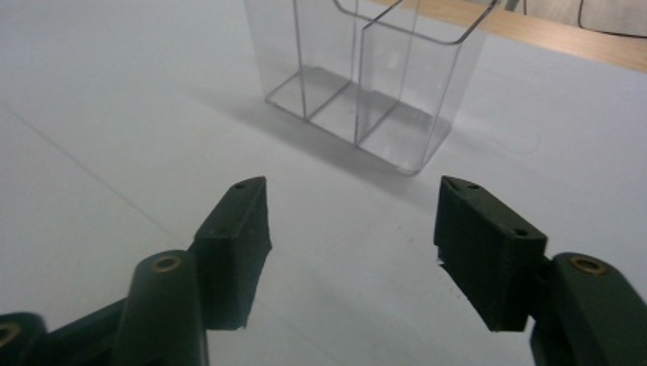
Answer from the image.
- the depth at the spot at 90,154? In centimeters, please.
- approximately 22.2cm
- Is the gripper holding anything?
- No, it's empty.
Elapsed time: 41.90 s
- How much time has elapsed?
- 41.90 s
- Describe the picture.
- Two dark gripper fingers are open over a white surface, with a clear, divided plastic container standing beyond them.
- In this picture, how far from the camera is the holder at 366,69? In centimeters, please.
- approximately 17.6cm
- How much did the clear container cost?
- I can't tell its price from the photo.
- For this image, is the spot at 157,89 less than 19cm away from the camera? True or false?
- false
